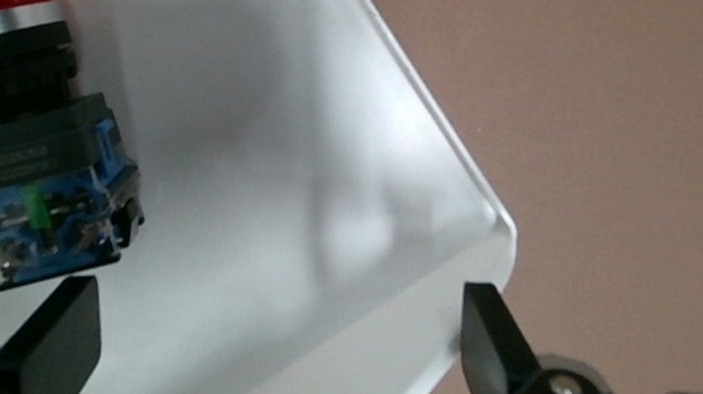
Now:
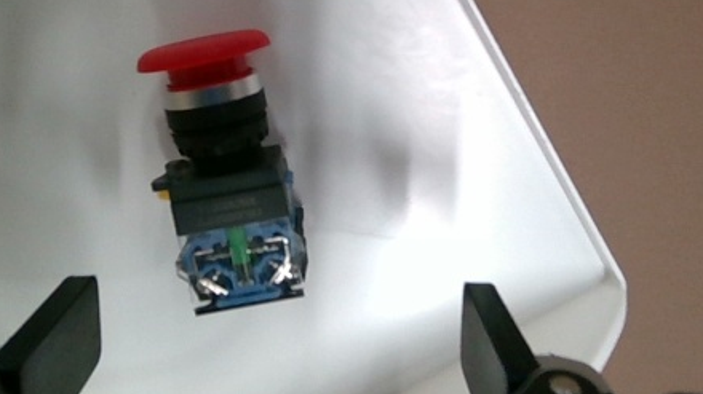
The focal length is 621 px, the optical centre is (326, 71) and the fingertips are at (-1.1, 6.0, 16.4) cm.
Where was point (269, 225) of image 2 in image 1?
[69, 179]
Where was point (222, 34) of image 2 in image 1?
out of view
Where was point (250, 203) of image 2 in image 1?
[40, 153]
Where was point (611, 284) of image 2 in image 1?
[501, 231]
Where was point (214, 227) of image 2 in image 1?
[3, 185]
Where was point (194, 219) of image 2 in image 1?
out of view
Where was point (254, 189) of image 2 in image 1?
[44, 135]
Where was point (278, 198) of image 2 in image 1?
[74, 145]
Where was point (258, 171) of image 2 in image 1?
[49, 115]
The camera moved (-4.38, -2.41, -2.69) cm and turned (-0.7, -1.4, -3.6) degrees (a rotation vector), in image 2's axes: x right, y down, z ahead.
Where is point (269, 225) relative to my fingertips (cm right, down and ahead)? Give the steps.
In image 1: (69, 179)
Lens distortion: small
With the camera's turn undone = (69, 179) rotated by (0.7, 1.4, 3.6) degrees = (81, 155)
Disparity in x = 81 − 269 = -188 px
Pixels from centre = 81 − 326 = -245 px
Depth = (focal length × move right − pixels from centre × move ahead) / disparity = (621 × (-4.38) − (-245) × (-2.69)) / (-188) = (-2719.98 − 659.05) / (-188) = -3379.03 / (-188) = 18.0 cm
Right of the camera = (x − centre x) × depth / focal length = (269 − 326) × 18.0 / 621 = -1.7 cm
Down from the camera = (y − centre y) × depth / focal length = (225 − 71) × 18.0 / 621 = 4.5 cm
Offset = (right, down, depth) − fingertips = (-1.7, 4.5, 18.0) − (-1.1, 6.0, 16.4) = (-0.6, -1.5, 1.6) cm
Between the fingers? no
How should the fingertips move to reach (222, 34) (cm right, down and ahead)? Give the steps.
In image 1: out of view, so can't triangulate
Estimated depth ≈ 19.6 cm
Right of the camera = (x − centre x) × depth / focal length = (222 − 326) × 19.6 / 621 = -3.3 cm
Down from the camera = (y − centre y) × depth / focal length = (34 − 71) × 19.6 / 621 = -1.2 cm
Offset = (right, down, depth) − fingertips = (-3.3, -1.2, 19.6) − (-1.1, 6.0, 16.4) = (-2.2, -7.2, 3.2) cm
Between the fingers? no
